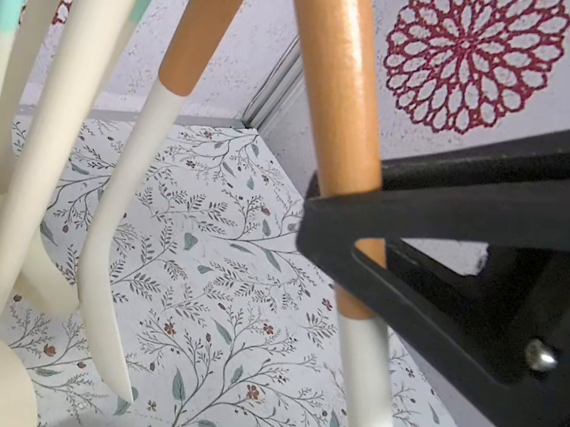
* **the surface at (471, 388) depth (from camera):** 13.9 centimetres.
* **the surface at (135, 283) observed depth:** 49.8 centimetres.
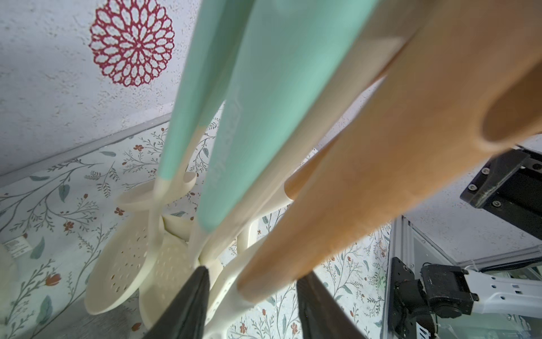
* **the surface at (387, 233) depth (from camera):** 62.2 centimetres.
* **the surface at (303, 264) observed depth:** 7.3 centimetres.
